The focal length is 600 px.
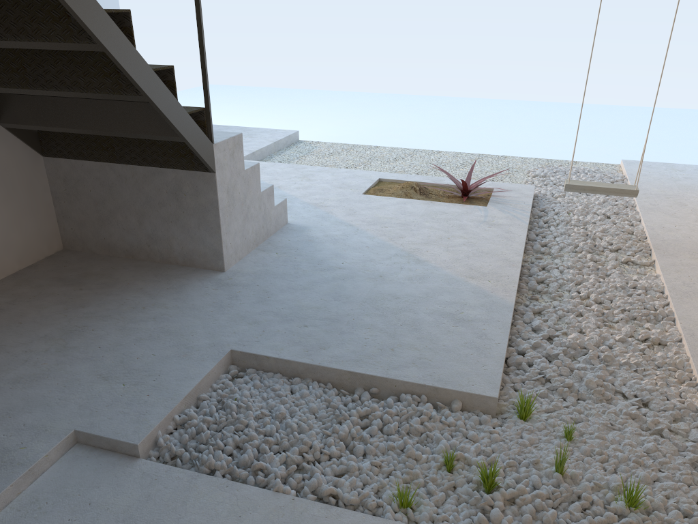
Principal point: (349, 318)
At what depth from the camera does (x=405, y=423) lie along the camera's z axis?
2397 millimetres

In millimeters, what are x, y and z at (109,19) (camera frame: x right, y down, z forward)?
(-921, -1151, 2314)

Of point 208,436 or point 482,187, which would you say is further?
point 482,187

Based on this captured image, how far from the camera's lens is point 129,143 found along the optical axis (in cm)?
332

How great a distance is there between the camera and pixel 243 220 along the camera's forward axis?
3632 millimetres

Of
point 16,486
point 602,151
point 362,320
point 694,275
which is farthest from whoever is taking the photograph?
point 602,151

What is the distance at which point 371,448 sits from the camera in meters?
2.22

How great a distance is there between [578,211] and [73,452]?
4.13 m

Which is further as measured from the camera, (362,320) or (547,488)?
(362,320)

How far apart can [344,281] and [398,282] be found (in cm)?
30

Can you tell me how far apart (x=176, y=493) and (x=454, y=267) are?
219 centimetres

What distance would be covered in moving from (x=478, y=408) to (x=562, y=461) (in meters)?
0.46

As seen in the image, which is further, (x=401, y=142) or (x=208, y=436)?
(x=401, y=142)

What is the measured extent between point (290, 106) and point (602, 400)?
42.3 feet

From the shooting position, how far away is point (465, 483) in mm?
2110

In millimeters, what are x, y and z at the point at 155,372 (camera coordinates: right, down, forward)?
(-823, 227, 2563)

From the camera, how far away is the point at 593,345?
295 cm

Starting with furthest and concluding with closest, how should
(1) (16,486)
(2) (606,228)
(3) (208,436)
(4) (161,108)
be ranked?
1. (2) (606,228)
2. (4) (161,108)
3. (3) (208,436)
4. (1) (16,486)

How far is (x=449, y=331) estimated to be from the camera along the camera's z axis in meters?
2.90

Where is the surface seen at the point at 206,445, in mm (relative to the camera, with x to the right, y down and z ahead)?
(-541, 478, 2281)

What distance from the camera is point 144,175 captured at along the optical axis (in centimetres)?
339

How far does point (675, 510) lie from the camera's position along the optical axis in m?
1.94

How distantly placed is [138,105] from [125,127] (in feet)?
0.46
